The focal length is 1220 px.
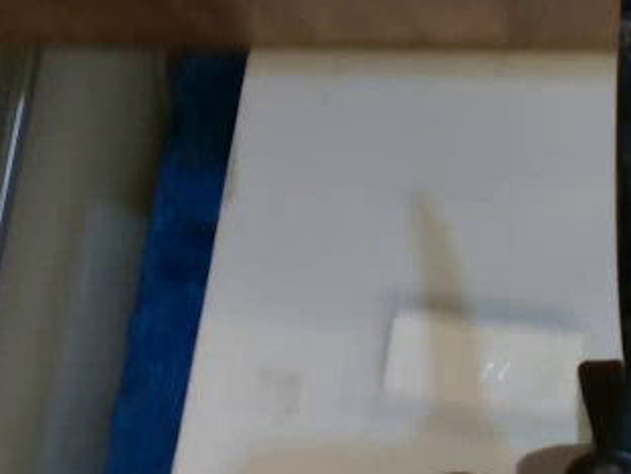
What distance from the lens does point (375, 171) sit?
48.3cm

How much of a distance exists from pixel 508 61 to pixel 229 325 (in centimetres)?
15.2

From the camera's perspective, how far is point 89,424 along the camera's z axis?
0.906m

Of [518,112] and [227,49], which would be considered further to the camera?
[227,49]

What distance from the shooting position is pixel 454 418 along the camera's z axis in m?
0.465

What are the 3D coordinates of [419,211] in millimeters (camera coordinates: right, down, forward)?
(41, -10, 477)

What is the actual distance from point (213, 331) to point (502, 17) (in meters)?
0.172

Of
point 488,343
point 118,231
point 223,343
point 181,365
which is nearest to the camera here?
point 488,343

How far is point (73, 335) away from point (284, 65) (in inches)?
16.91

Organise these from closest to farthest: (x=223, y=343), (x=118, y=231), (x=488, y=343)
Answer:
(x=488, y=343) < (x=223, y=343) < (x=118, y=231)

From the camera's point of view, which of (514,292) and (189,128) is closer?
(514,292)

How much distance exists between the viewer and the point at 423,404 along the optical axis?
0.467 meters

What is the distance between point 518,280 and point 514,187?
3.6 cm

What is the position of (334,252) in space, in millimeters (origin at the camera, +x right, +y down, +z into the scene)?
(8, 6, 485)

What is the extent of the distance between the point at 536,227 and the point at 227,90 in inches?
12.34

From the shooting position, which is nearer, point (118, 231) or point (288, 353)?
point (288, 353)

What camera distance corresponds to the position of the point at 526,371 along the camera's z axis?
1.474ft

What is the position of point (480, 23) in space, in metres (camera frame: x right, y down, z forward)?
(0.059, -0.077, 0.434)

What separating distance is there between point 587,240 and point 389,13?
0.376 ft

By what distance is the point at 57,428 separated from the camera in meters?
0.874

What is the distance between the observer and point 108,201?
88.3cm

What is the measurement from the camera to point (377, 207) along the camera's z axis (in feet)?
1.581

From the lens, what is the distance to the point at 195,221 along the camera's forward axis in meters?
0.745
